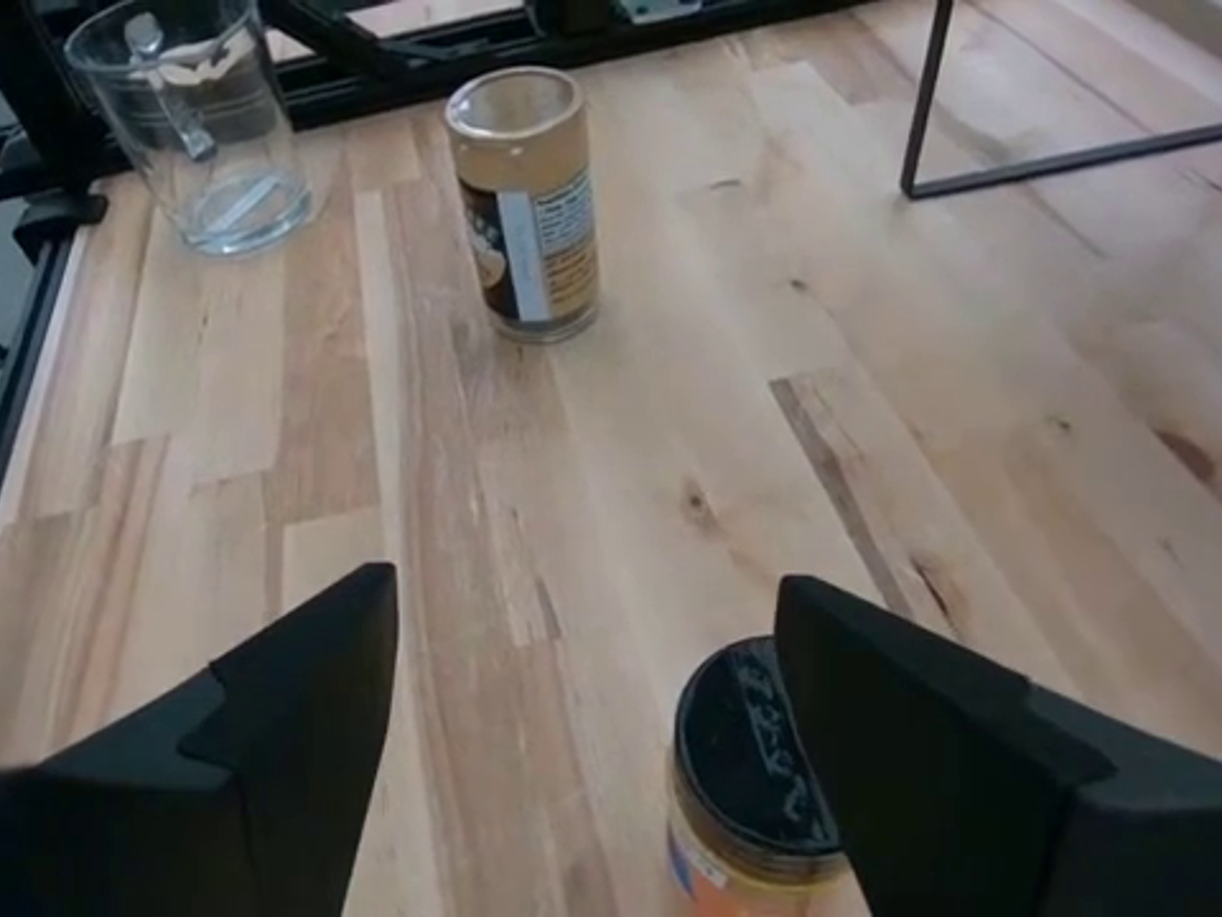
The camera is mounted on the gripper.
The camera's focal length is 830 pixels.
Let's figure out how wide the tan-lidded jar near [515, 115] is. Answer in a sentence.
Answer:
In reality, the tan-lidded jar near [515, 115] is 5.5 cm wide.
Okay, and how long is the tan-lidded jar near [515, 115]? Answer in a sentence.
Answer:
From one end to the other, the tan-lidded jar near [515, 115] is roughly 11.8 cm.
